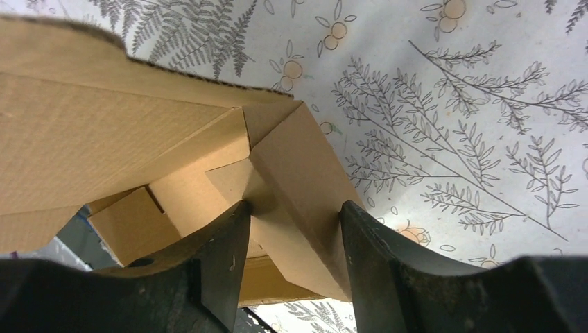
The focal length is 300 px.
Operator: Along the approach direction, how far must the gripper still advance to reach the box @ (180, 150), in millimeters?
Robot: Still 25mm.
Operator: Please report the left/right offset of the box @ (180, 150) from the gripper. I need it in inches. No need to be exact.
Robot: Looks like 2in to the left.
